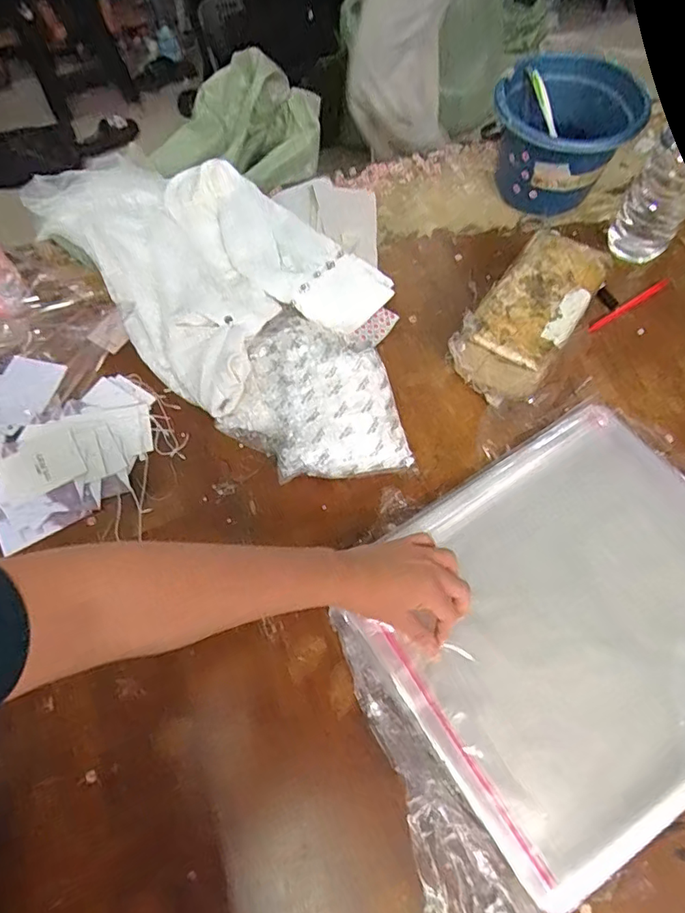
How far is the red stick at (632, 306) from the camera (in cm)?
67.9
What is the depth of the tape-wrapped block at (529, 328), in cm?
63.9
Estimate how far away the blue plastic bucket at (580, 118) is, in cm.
73.4
